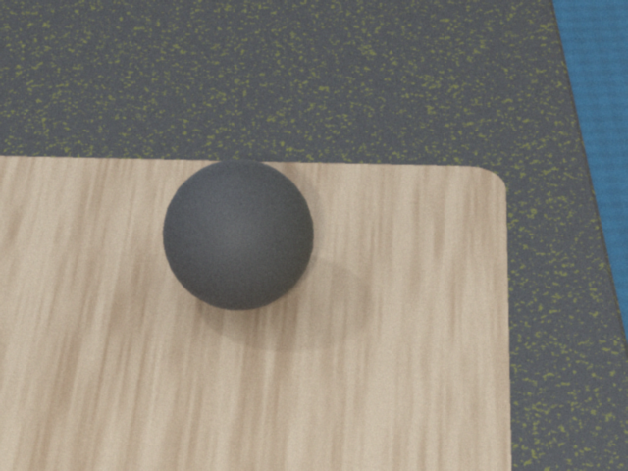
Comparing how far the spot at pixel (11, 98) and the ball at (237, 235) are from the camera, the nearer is the ball at (237, 235).
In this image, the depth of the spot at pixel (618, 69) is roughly 252.6 cm.
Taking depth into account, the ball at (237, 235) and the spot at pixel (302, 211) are 3.0 cm apart.
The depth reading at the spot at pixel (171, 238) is 90.1 cm.
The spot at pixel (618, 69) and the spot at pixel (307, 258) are 165.8 cm apart.
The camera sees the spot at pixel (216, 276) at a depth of 89.3 cm.
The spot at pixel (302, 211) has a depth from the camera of 90.4 cm.
